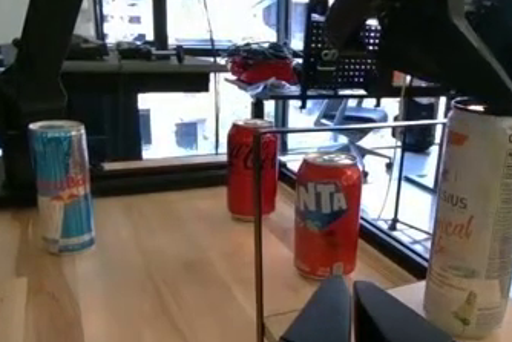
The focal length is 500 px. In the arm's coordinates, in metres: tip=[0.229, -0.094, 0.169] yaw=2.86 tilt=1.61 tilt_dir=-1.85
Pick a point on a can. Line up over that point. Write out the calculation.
Can: at (494, 137)
Going straight down, the gripper lands: below the image
Gap right in the image ≈ 0.092 m
Gap up in the image ≈ 0.189 m
Image right, in the arm's axes = (cos(yaw), sin(yaw)) = (cos(2.86), sin(2.86)) = (-0.961, 0.278)
Image up, in the arm's axes = (-sin(yaw), cos(yaw)) = (-0.278, -0.961)
Move = gap right * image right + gap up * image up = 0.092 * (-0.961, 0.278) + 0.189 * (-0.278, -0.961) = (-0.141, -0.156) m
New position = tip + move = (0.229, -0.094) + (-0.141, -0.156) = (0.088, -0.250) m
Length of the move = sqrt((-0.141)^2 + (-0.156)^2) = 0.210 m
Already lined up (within 0.02 m)? 0.210 >= 0.02, so no
